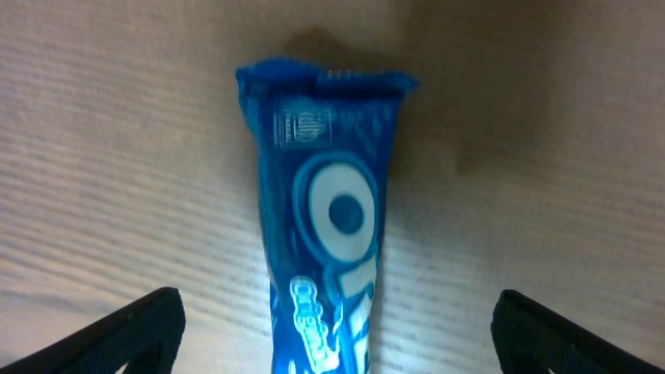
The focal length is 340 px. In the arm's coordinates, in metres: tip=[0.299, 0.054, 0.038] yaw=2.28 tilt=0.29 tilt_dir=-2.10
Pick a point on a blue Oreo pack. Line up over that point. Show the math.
Blue Oreo pack: at (319, 113)
Going straight down, the gripper lands at: (334, 294)
Error right in the image: about -0.005 m
Error up in the image: about 0.054 m
Image right, in the arm's axes = (cos(yaw), sin(yaw)) = (cos(2.28), sin(2.28)) = (-0.651, 0.759)
Image up, in the arm's axes = (-sin(yaw), cos(yaw)) = (-0.759, -0.651)
Move = error right * image right + error up * image up = -0.005 * (-0.651, 0.759) + 0.054 * (-0.759, -0.651) = (-0.038, -0.039) m
Target = tip + move = (0.299, 0.054) + (-0.038, -0.039) = (0.261, 0.015) m
Distance to move = sqrt((-0.038)^2 + (-0.039)^2) = 0.054 m
Lined up already (within 0.02 m)? 0.054 >= 0.02, so no
